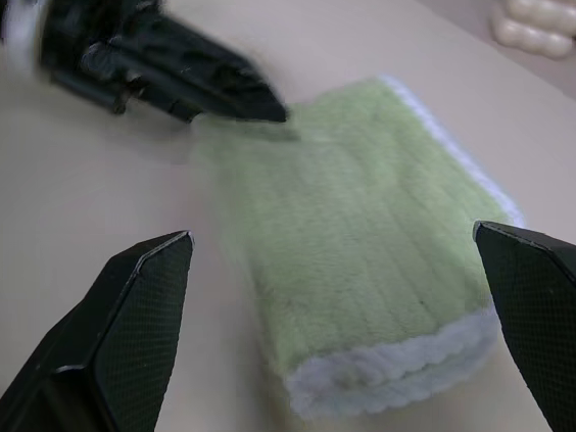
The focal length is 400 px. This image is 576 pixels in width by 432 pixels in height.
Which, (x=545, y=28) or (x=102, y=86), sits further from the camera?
(x=545, y=28)

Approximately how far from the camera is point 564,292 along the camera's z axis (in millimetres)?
68

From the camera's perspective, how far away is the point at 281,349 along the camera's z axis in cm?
14.0

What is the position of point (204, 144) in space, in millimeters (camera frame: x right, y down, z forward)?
(-43, -37, 210)

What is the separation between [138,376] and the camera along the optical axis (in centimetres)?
6.9

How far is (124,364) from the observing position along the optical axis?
65 millimetres

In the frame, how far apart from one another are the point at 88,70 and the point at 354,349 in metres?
0.166

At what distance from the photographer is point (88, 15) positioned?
173 mm

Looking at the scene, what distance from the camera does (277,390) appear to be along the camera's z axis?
13.6cm

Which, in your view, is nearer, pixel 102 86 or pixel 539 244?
pixel 539 244

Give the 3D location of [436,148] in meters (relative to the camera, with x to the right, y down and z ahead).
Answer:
(0.083, -0.038, 0.224)

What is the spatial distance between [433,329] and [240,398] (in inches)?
2.77

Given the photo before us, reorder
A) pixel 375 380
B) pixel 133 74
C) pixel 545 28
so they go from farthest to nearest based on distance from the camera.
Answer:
pixel 545 28 → pixel 133 74 → pixel 375 380

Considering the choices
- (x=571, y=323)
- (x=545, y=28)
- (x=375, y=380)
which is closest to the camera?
(x=571, y=323)

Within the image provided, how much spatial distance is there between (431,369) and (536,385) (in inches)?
2.55

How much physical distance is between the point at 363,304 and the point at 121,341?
10.1 centimetres

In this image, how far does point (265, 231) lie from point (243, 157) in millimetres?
51

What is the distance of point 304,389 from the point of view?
13.3 centimetres

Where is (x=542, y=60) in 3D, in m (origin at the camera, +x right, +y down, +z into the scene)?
(0.267, -0.163, 0.413)

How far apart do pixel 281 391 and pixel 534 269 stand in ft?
0.301

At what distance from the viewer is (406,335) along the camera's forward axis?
0.459 ft

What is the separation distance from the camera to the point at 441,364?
0.137 meters

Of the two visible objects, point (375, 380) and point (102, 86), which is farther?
point (102, 86)
